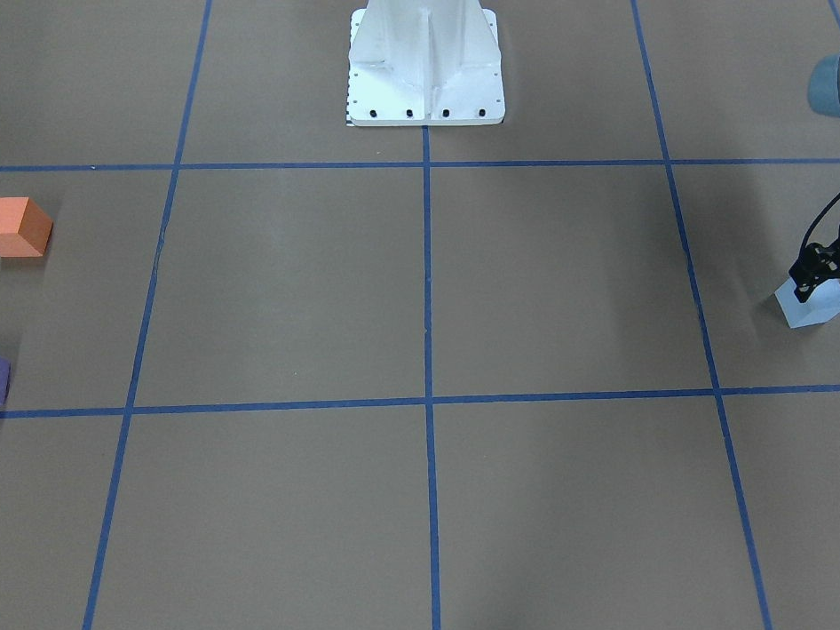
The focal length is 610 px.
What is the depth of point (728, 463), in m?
0.818
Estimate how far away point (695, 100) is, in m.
1.082
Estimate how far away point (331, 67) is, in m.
1.073
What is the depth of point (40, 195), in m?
0.934
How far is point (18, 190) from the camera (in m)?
0.938
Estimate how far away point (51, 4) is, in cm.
110.2
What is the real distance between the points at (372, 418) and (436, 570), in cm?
20.7
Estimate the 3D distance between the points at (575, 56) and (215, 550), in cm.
98.7
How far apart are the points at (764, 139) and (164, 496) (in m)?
1.078
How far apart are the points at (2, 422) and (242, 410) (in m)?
0.303
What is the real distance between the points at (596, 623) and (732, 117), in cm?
84.9
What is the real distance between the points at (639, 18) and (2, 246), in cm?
112.9
